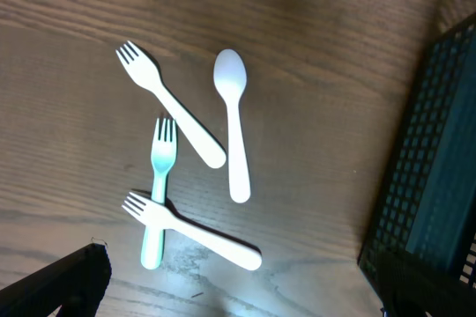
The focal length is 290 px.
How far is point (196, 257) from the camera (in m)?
0.313
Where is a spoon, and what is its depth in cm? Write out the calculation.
Position in the image: (229, 74)
Opposite edges: (229, 49), (234, 200)
Span in the image = √((234 - 229)² + (200 - 49)²) = 151 px
Actual span ≈ 15.8 cm
Distance from the camera = focal length × actual span / span in the image = 290 × 15.8 / 151 = 30.3 cm
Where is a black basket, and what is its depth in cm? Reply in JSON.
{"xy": [444, 218], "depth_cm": 31.5}
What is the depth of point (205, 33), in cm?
29.8
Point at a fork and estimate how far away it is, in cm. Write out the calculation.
Position in the image: (139, 65)
Opposite edges: (121, 46), (224, 163)
Span in the image = √((224 - 121)² + (163 - 46)²) = 156 px
Actual span ≈ 16.0 cm
Distance from the camera = focal length × actual span / span in the image = 290 × 16.0 / 156 = 29.7 cm
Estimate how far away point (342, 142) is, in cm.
31.1
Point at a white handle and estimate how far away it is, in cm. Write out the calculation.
Position in the image: (210, 150)
Opposite edges: (161, 87), (221, 165)
Span in the image = √((221 - 161)² + (165 - 87)²) = 98 px
Actual span ≈ 10.3 cm
Distance from the camera = focal length × actual span / span in the image = 290 × 10.3 / 98 = 30.5 cm
